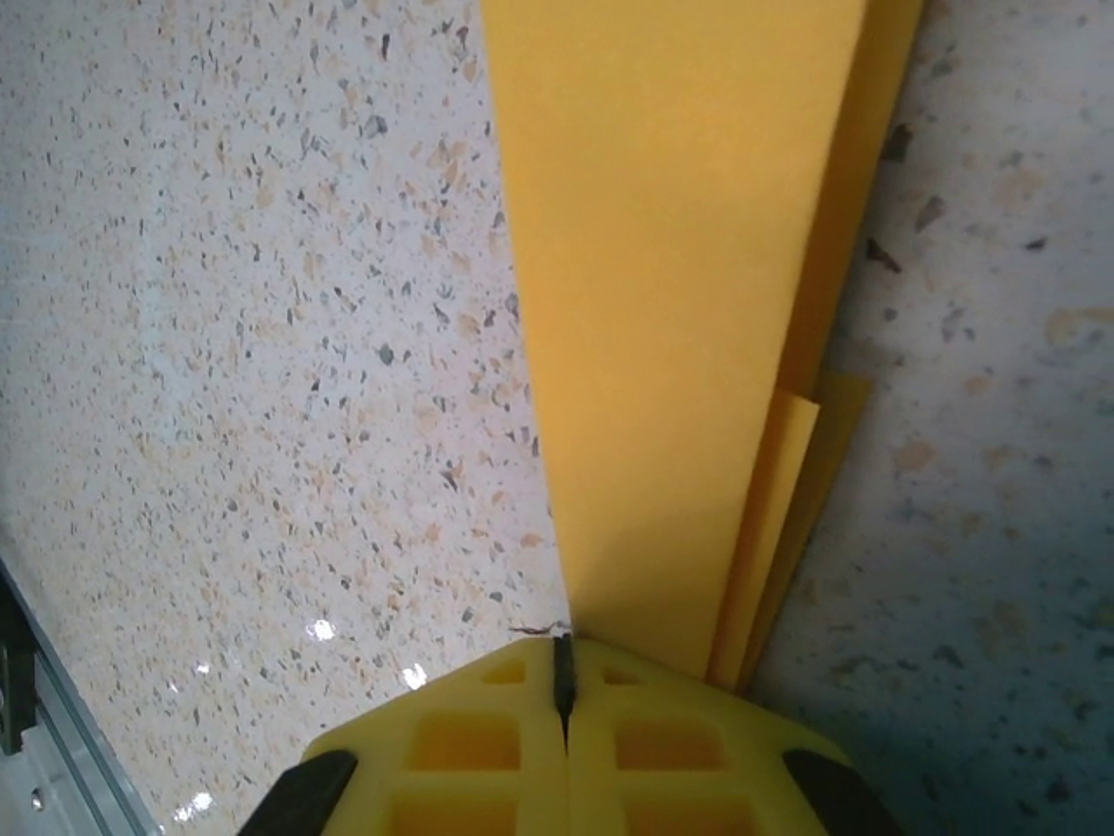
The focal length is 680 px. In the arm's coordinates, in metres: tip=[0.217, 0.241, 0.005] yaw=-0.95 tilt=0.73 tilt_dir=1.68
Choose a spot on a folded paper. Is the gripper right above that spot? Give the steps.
Folded paper: at (679, 316)
Where the gripper would land: (581, 670)
Gap right in the picture ≈ 0.018 m
Gap up in the picture ≈ 0.049 m
Picture right, in the arm's axes = (cos(yaw), sin(yaw)) = (cos(-0.95), sin(-0.95)) = (0.582, -0.813)
Picture up, in the arm's axes = (-sin(yaw), cos(yaw)) = (0.813, 0.582)
Move = gap right × picture right + gap up × picture up = 0.018 × (0.582, -0.813) + 0.049 × (0.813, 0.582) = (0.050, 0.014) m
Goal = tip + move = (0.217, 0.241) + (0.050, 0.014) = (0.267, 0.255) m
Length of the move = √(0.050² + 0.014²) = 0.052 m
Lined up (within 0.02 m)? 0.052 ≥ 0.02, so no
